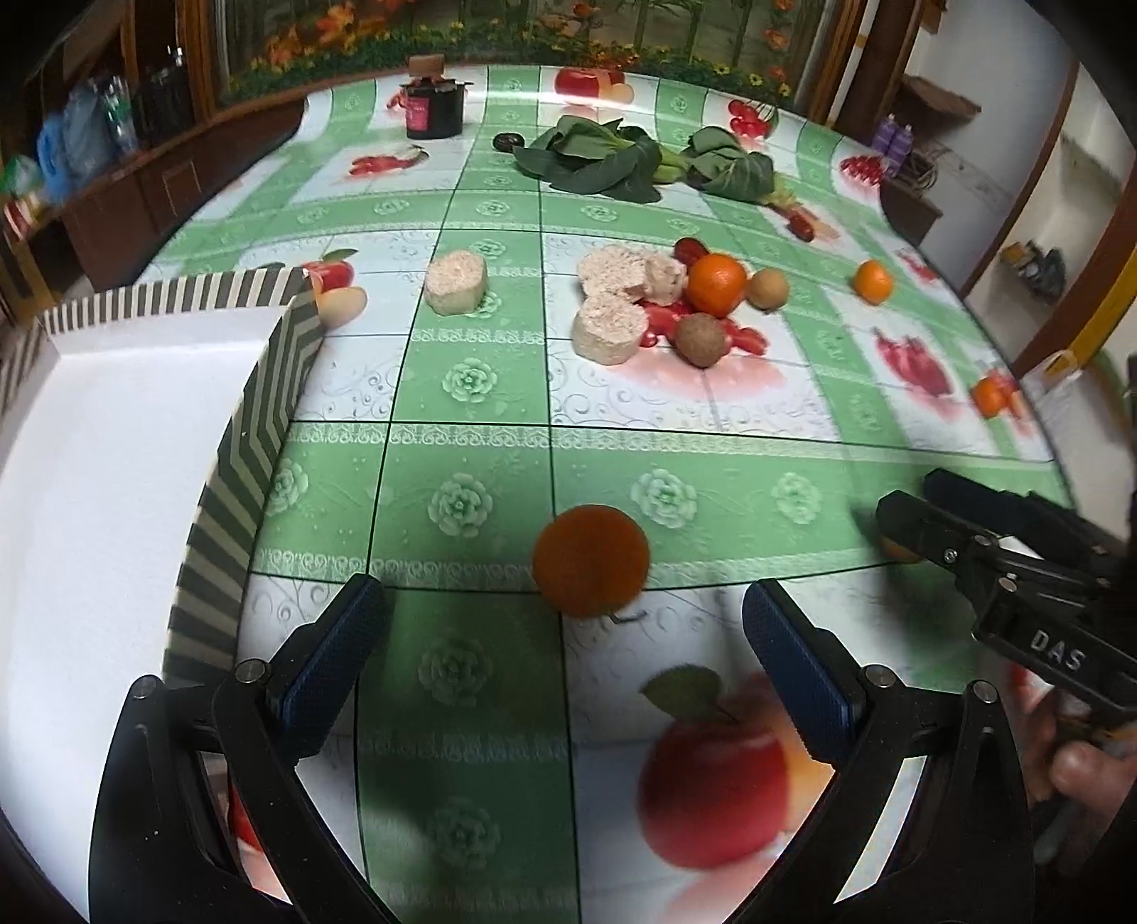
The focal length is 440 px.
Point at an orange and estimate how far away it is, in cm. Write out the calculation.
Position in the image: (592, 560)
Opposite edges: (531, 562), (649, 562)
Size in pixels = 649 - 531 = 118 px
True size: about 3.1 cm
Depth = focal length * true size / size in pixels = 440 * 3.1 / 118 = 11.6 cm
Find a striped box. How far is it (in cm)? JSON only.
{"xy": [263, 441], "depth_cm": 12.2}
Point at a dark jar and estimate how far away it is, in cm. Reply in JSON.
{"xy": [434, 107], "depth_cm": 29.3}
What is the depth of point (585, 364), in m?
0.18
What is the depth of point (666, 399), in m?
0.17
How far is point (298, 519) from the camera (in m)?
0.13
